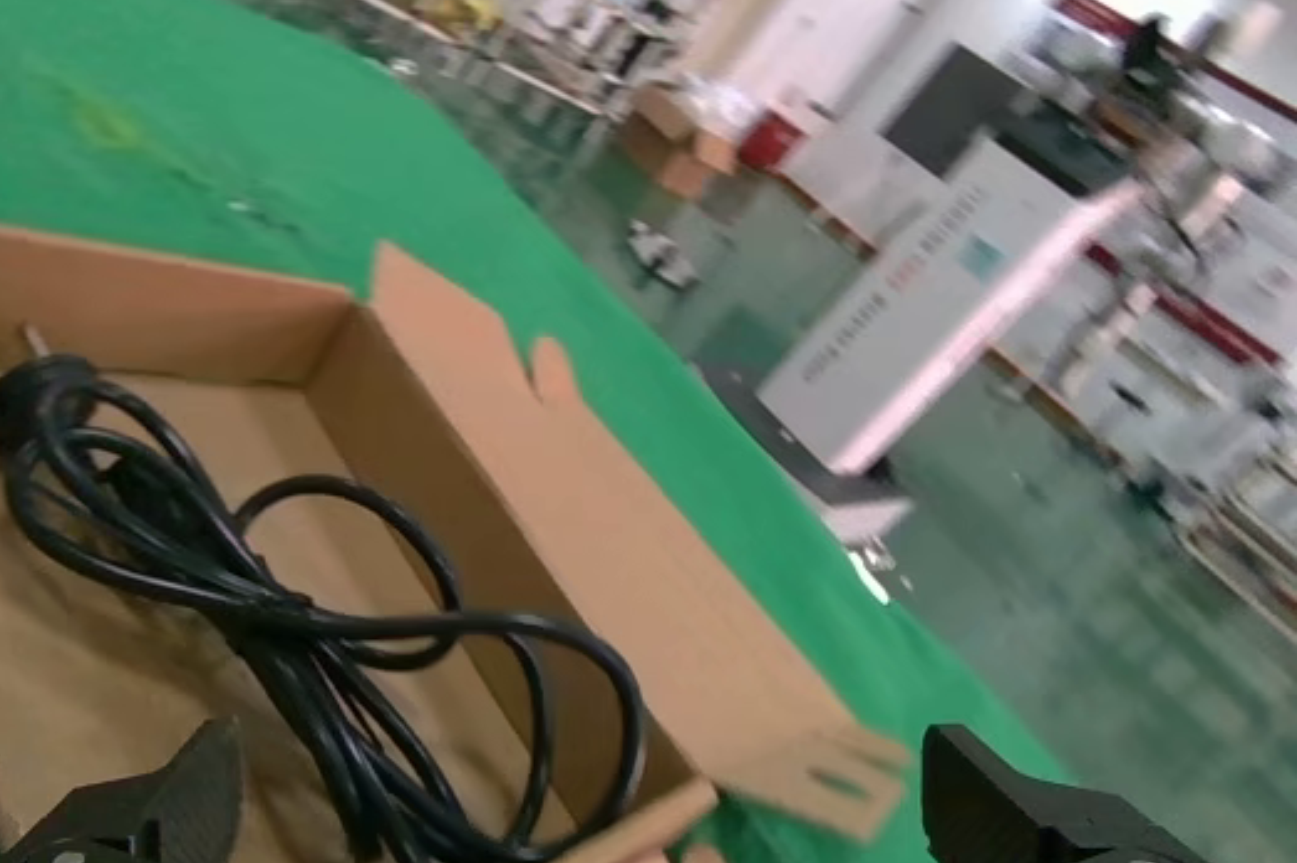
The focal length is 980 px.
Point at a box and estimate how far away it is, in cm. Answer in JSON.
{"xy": [665, 145], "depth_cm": 542.6}
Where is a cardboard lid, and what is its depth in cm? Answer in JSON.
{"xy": [732, 690], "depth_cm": 40.8}
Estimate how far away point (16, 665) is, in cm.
25.5
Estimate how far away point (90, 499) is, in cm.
26.6
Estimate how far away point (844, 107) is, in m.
6.972
